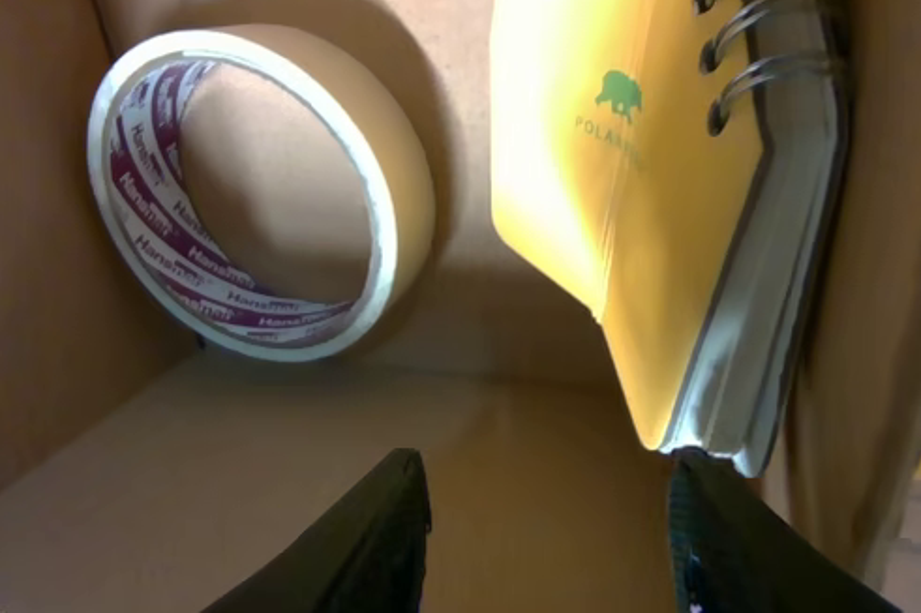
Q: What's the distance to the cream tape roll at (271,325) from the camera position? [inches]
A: Looks like 7.2 inches.
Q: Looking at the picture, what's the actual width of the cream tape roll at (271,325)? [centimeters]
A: Looks like 8.7 centimeters.
